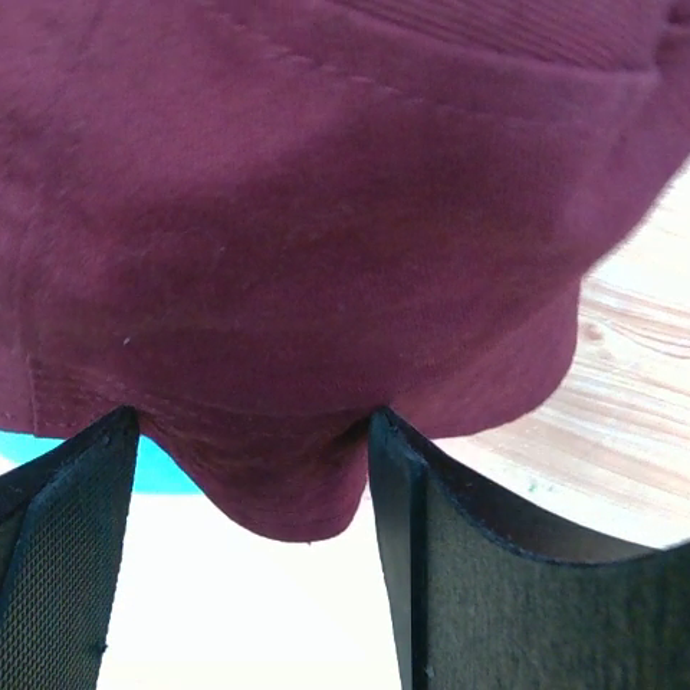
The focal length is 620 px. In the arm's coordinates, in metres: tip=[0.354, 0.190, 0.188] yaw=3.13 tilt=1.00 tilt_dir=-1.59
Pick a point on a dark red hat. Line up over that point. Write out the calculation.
Dark red hat: pixel (245, 216)
Going straight down, the gripper lands at: (254, 422)
Offset right in the image ≈ -0.001 m
Offset up in the image ≈ 0.036 m
Image right, in the arm's axes = (cos(yaw), sin(yaw)) = (cos(3.13), sin(3.13)) = (-1.000, 0.012)
Image up, in the arm's axes = (-sin(yaw), cos(yaw)) = (-0.012, -1.000)
Move = offset right × image right + offset up × image up = -0.001 × (-1.000, 0.012) + 0.036 × (-0.012, -1.000) = (0.001, -0.036) m
New position = tip + move = (0.354, 0.190) + (0.001, -0.036) = (0.355, 0.154) m
Length of the move = √(0.001² + (-0.036)²) = 0.036 m
Lined up before moving (within 0.02 m)? 0.036 ≥ 0.02, so no
